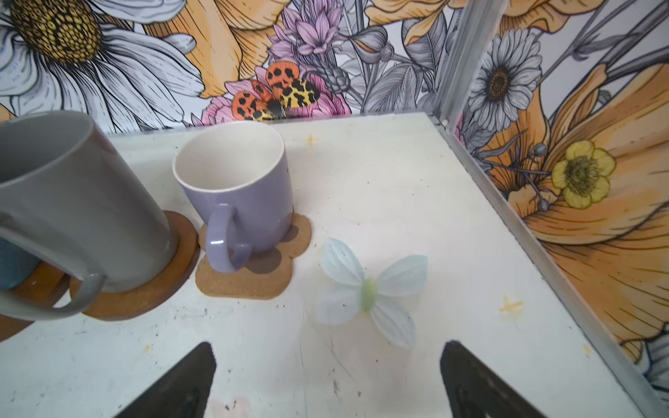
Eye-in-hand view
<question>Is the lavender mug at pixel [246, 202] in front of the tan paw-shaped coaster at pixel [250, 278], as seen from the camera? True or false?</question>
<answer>true</answer>
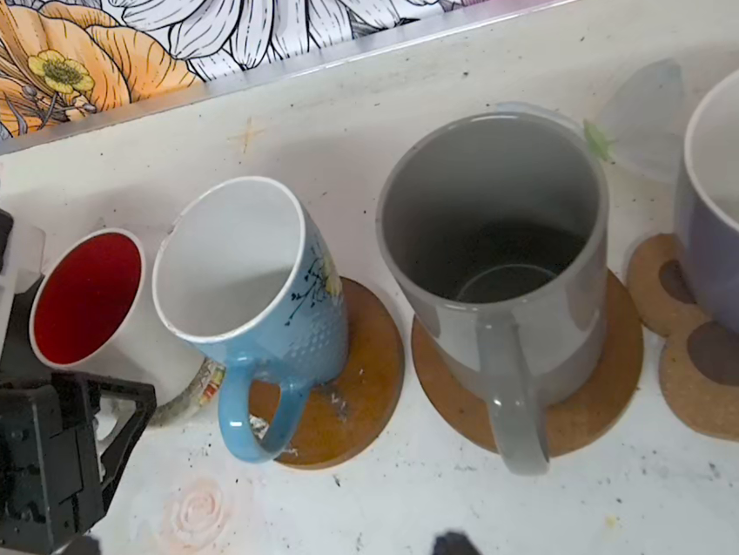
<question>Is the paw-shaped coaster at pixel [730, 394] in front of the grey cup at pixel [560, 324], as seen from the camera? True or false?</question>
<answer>false</answer>
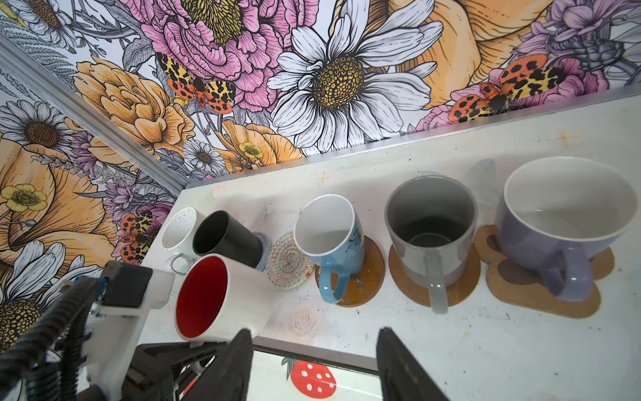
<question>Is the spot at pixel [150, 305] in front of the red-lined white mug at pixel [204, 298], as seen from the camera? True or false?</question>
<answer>true</answer>
